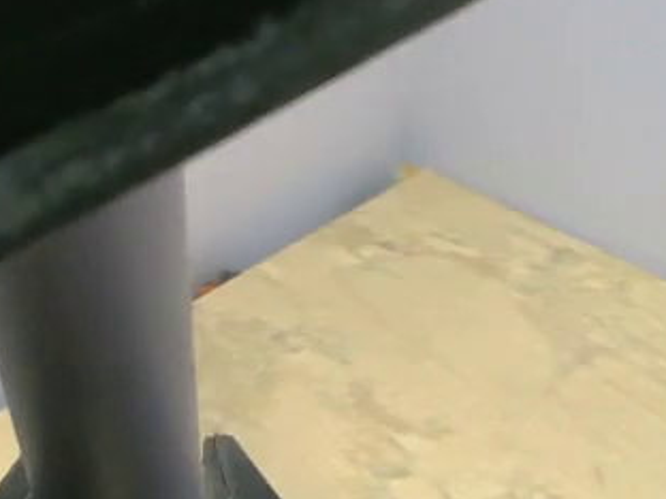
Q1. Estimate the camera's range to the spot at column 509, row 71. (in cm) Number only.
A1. 73.5

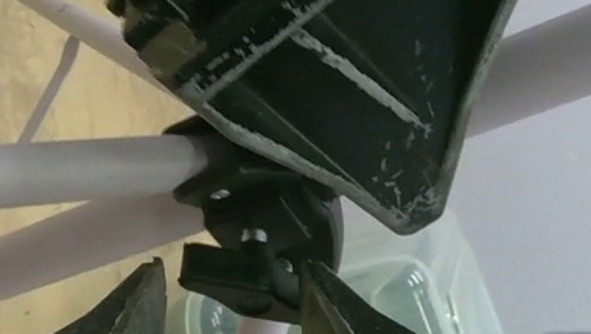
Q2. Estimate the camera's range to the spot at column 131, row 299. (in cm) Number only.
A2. 11.1

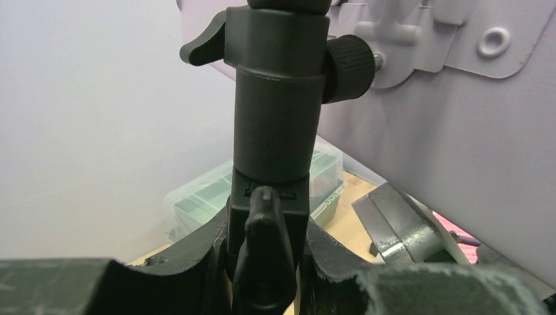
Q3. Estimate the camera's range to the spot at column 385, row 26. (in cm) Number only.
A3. 10.5

